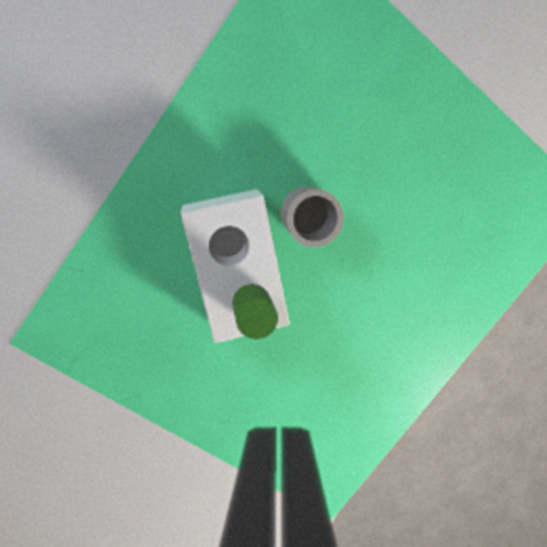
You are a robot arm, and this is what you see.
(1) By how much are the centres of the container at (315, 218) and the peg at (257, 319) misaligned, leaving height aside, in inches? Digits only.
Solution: 3
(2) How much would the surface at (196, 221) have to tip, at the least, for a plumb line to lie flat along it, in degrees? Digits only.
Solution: 89
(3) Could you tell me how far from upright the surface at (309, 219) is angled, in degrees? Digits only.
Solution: 90
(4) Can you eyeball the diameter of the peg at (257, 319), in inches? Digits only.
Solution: 1
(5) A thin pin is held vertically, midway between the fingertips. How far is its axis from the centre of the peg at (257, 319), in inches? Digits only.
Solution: 2
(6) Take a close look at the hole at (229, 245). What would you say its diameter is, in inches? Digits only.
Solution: 1
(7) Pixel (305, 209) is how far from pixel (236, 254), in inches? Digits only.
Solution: 2
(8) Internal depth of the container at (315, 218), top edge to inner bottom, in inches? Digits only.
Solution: 1
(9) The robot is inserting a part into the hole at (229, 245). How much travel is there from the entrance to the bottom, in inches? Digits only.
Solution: 1
